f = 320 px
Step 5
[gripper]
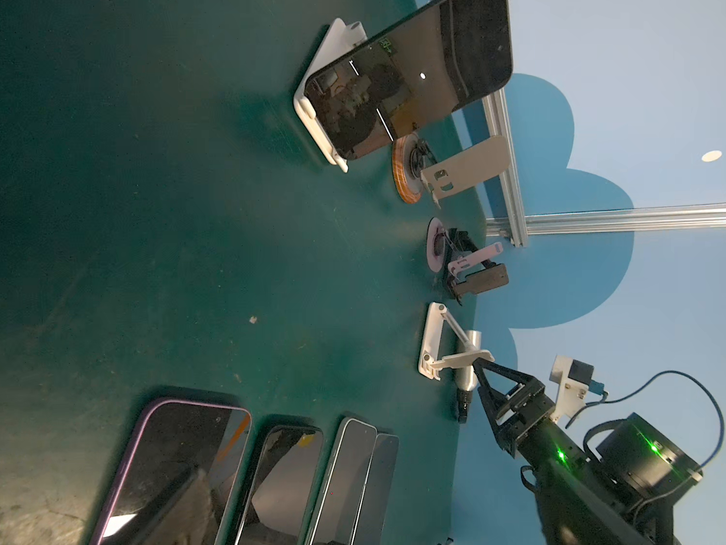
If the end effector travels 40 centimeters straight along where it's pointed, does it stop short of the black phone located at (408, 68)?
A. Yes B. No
B
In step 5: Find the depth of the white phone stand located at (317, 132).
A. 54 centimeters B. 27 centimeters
B
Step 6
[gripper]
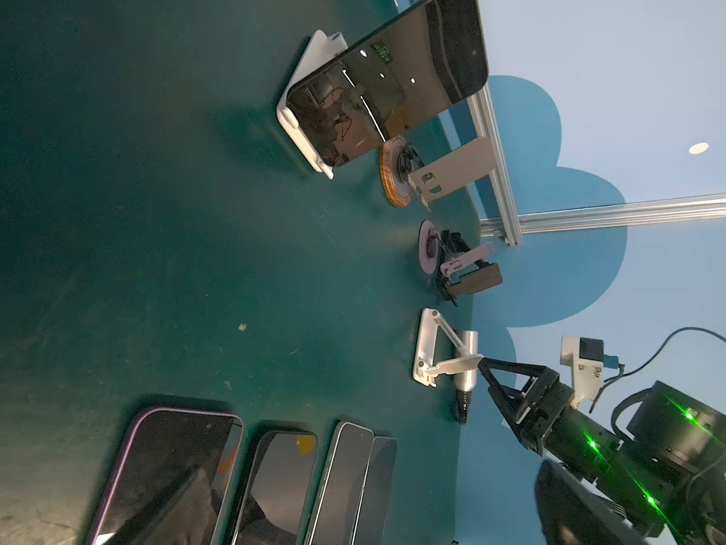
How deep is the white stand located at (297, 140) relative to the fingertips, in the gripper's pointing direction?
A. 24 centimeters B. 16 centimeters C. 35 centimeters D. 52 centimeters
A
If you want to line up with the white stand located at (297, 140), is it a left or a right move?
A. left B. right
A
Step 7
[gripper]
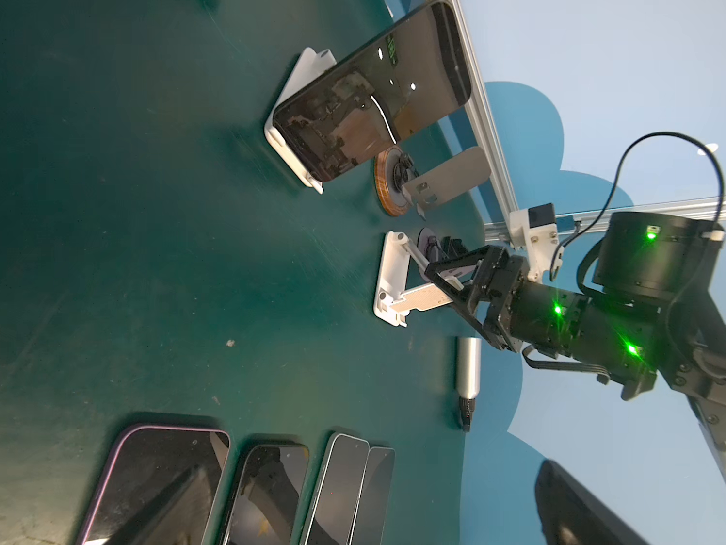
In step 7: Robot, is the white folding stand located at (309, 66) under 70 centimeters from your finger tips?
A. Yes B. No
A
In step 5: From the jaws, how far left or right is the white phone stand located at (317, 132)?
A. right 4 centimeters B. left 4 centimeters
B
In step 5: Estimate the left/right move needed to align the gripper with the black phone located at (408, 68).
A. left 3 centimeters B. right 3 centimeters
B
